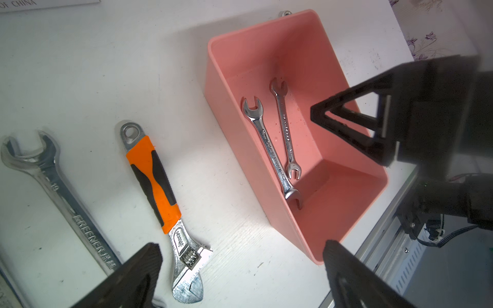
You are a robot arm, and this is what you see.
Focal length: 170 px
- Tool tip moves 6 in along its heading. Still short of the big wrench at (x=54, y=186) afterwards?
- nope
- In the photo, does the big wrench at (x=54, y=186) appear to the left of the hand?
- yep
